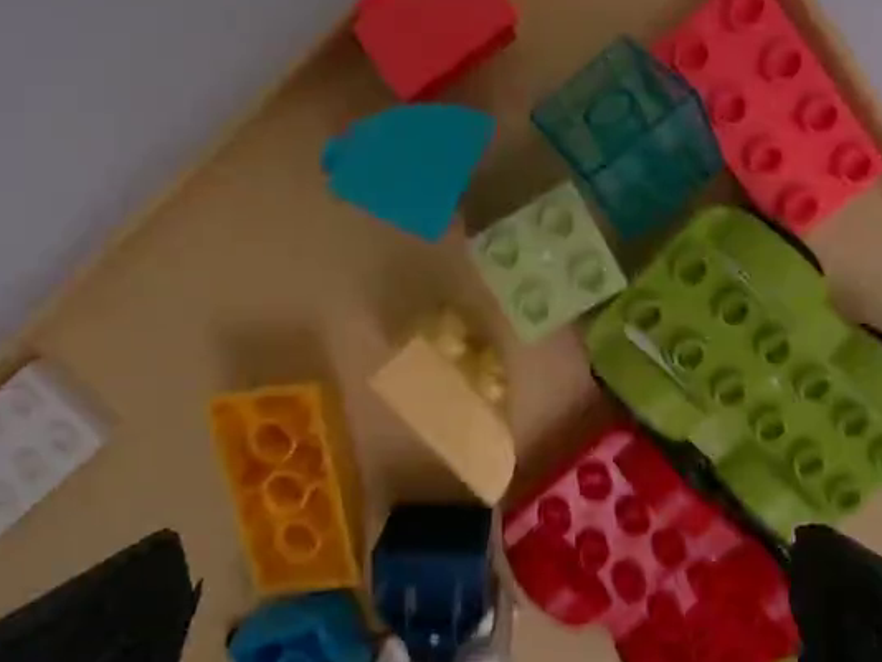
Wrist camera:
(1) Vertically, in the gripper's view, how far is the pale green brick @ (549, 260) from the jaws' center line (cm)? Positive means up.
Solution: +1.4
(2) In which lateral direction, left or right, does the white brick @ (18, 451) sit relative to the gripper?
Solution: left
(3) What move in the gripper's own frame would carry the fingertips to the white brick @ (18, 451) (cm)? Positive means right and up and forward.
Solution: (-15.0, -5.2, +9.6)
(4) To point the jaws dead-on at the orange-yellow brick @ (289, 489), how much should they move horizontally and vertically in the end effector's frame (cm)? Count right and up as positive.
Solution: (-5.9, -5.3)
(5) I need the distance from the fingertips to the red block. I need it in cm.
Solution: 12.0
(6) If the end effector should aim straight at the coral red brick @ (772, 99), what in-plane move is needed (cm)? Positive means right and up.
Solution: (+7.2, +5.3)
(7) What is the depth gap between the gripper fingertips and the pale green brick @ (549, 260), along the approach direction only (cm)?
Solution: 9.2
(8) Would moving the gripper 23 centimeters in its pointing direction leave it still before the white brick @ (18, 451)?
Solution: Nope
